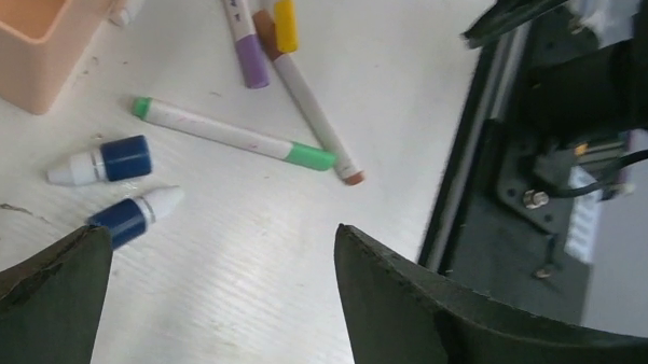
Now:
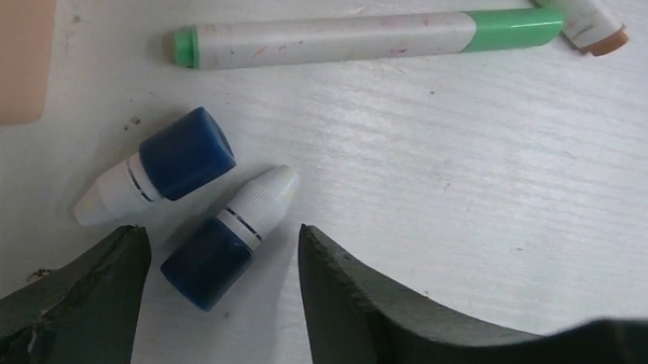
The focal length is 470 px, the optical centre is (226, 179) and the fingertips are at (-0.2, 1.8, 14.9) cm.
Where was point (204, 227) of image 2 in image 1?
[124, 202]
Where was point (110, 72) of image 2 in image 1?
[94, 105]
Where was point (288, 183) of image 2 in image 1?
[178, 197]
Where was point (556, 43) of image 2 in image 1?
[331, 172]
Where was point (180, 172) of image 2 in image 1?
[122, 163]
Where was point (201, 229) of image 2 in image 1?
[122, 202]
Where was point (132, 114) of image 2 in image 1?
[98, 131]
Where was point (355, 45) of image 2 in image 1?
[231, 134]
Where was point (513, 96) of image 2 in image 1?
[308, 194]
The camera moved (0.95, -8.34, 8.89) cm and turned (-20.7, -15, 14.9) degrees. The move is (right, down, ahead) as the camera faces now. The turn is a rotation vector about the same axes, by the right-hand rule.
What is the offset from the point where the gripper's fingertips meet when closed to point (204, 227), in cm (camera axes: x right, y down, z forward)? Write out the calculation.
Match in image 1: (124, 202)
Lens distortion: small
With the camera's turn undone = (124, 202) rotated by (20.7, 15, -14.9) degrees = (234, 40)
Parallax in y = 40 - 227 = -187 px
Pixels from centre = 40 - 179 = -139 px
Depth = (focal length × move down - pixels from centre × move ahead) / parallax = (470 × (-8.34) - (-139) × 8.89) / (-187) = (-3919.8 - (-1235.71)) / (-187) = -2684.09 / (-187) = 14.4 cm
Right of the camera = (x - centre x) × depth / focal length = (204 - 226) × 14.4 / 470 = -0.7 cm
Down from the camera = (y - centre y) × depth / focal length = (227 - 179) × 14.4 / 470 = 1.5 cm
Offset = (right, down, depth) - fingertips = (-0.7, 1.5, 14.4) - (-0.2, 1.8, 14.9) = (-0.5, -0.3, -0.5) cm
Between the fingers? yes
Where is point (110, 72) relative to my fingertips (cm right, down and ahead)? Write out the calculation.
Match in image 1: (94, 105)
Lens distortion: small
With the camera's turn undone = (94, 105) rotated by (20.7, 15, -14.9) degrees = (174, -54)
Parallax in y = -54 - 72 = -126 px
Pixels from centre = -54 - 179 = -233 px
Depth = (focal length × move down - pixels from centre × move ahead) / parallax = (470 × (-8.34) - (-233) × 8.89) / (-126) = (-3919.8 - (-2071.37)) / (-126) = -1848.43 / (-126) = 14.7 cm
Right of the camera = (x - centre x) × depth / focal length = (110 - 226) × 14.7 / 470 = -3.6 cm
Down from the camera = (y - centre y) × depth / focal length = (72 - 179) × 14.7 / 470 = -3.3 cm
Offset = (right, down, depth) - fingertips = (-3.6, -3.3, 14.7) - (-0.2, 1.8, 14.9) = (-3.4, -5.1, -0.2) cm
Between the fingers? no
